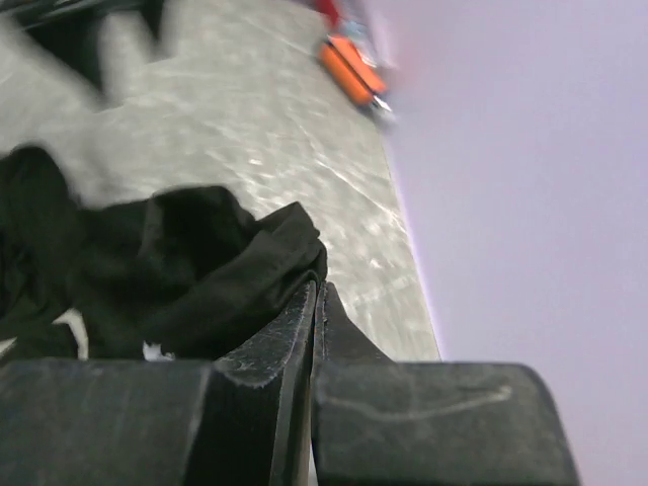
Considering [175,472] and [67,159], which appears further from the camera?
[67,159]

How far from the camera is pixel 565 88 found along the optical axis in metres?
0.483

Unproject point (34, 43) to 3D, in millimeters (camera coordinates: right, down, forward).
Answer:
(-211, -141, 281)

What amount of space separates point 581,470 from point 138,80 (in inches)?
30.66

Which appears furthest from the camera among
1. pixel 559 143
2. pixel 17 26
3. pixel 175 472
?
pixel 559 143

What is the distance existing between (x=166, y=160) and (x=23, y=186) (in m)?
0.160

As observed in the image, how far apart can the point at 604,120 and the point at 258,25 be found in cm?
54.3

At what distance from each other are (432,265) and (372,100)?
0.314 metres

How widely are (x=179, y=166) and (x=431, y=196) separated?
0.403 meters

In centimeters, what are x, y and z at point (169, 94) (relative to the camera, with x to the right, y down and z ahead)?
(-22.7, -20.5, 55.3)

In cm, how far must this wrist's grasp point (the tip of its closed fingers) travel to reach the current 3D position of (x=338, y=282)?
46.6

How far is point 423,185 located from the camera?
2.271ft

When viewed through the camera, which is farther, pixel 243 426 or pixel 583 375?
pixel 583 375

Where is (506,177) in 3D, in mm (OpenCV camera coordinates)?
(247, -90, 560)

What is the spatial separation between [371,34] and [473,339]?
0.587 metres

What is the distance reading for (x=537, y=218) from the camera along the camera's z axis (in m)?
0.528

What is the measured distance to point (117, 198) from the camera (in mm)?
479

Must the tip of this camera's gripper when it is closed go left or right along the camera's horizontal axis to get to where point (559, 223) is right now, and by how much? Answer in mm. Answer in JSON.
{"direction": "right", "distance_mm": 296}

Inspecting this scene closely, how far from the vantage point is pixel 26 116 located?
0.452 m

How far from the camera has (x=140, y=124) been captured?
0.520 metres

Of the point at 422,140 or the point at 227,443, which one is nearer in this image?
the point at 227,443

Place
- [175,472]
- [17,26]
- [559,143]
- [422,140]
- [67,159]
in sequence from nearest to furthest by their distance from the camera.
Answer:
[175,472], [17,26], [67,159], [559,143], [422,140]

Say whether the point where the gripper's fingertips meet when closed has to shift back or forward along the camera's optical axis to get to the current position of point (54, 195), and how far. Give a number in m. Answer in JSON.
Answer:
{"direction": "forward", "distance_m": 0.284}

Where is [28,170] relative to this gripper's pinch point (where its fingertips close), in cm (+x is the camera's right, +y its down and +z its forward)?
(-32.1, -9.5, 27.5)

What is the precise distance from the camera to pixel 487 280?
602mm

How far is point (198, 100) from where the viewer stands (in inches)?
22.62

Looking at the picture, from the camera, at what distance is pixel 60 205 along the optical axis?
1.420 ft
